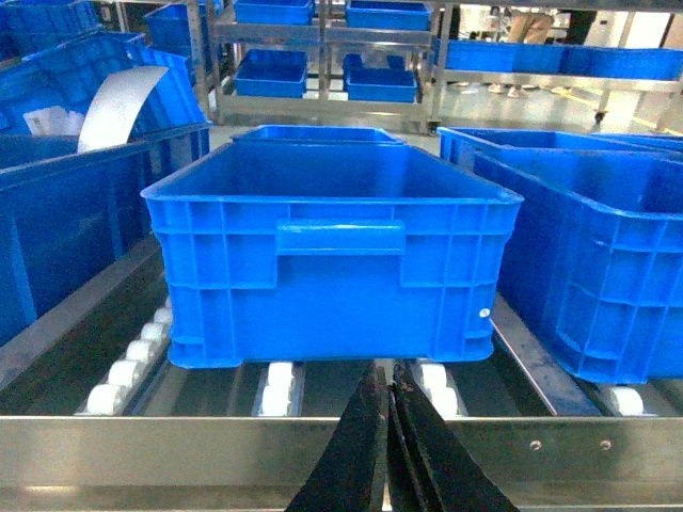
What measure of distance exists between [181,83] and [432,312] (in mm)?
865

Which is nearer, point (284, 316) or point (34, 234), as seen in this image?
point (284, 316)

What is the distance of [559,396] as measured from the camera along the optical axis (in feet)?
1.13

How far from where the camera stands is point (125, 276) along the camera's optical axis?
573 millimetres

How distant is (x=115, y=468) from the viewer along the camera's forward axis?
0.31 meters

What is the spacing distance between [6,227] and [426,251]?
394 millimetres

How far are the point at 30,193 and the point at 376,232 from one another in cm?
36.2

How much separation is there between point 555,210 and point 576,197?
1.48 inches

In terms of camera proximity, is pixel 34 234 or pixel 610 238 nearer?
pixel 610 238

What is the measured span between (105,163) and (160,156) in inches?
8.63

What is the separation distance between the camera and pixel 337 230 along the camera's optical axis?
0.34 m

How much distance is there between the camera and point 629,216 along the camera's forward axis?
13.16 inches

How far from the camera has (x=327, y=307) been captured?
0.39 m

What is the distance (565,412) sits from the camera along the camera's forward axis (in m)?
0.33

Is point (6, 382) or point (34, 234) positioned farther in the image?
point (34, 234)

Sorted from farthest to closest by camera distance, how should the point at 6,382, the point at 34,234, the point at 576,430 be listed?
1. the point at 34,234
2. the point at 6,382
3. the point at 576,430

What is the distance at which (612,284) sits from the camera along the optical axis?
36.2cm

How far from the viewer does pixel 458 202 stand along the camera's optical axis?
13.72 inches

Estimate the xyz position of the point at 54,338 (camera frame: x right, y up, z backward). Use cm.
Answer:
(-29.6, -7.2, -42.9)

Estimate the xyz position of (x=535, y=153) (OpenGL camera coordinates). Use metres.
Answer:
(0.313, 0.195, -0.727)

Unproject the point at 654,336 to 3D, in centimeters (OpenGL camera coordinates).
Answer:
(26.4, -6.0, -37.1)

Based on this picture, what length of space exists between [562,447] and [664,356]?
0.16 meters

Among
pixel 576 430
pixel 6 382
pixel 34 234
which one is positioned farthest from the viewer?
pixel 34 234
